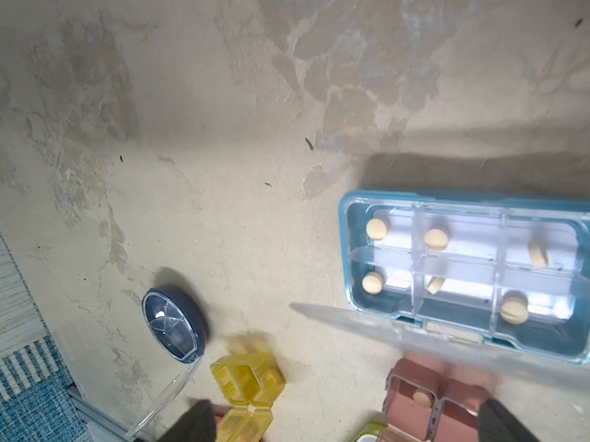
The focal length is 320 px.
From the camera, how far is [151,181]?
0.280m

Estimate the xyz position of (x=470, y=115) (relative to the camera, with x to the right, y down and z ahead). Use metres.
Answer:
(0.075, -0.042, 0.129)

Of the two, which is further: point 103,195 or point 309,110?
point 103,195

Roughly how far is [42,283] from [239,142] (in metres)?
0.473

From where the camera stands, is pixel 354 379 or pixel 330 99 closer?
pixel 330 99

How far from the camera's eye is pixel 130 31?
0.782 feet

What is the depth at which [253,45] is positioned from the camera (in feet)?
0.603

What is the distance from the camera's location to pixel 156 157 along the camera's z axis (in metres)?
0.267

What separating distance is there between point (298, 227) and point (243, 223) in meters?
0.046

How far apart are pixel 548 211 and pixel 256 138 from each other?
15.5 cm

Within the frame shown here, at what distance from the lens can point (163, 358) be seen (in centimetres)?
38.4

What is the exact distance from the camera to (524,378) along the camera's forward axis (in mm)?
146

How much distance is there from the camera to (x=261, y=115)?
195 mm

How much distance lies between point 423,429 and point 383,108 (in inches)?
6.47

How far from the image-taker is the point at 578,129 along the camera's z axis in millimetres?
108

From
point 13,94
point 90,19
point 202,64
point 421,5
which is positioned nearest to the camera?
point 421,5

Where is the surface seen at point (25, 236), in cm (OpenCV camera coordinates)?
(-35.5, 2.2, 49.9)

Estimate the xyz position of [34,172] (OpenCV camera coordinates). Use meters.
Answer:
(-0.279, -0.048, 0.408)

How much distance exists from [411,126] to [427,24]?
38 millimetres

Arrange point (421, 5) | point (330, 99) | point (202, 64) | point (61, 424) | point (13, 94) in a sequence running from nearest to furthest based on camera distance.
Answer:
point (421, 5), point (330, 99), point (202, 64), point (13, 94), point (61, 424)

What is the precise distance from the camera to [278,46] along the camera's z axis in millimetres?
175

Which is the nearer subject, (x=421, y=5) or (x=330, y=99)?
(x=421, y=5)

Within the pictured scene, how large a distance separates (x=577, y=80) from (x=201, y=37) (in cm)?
19.1
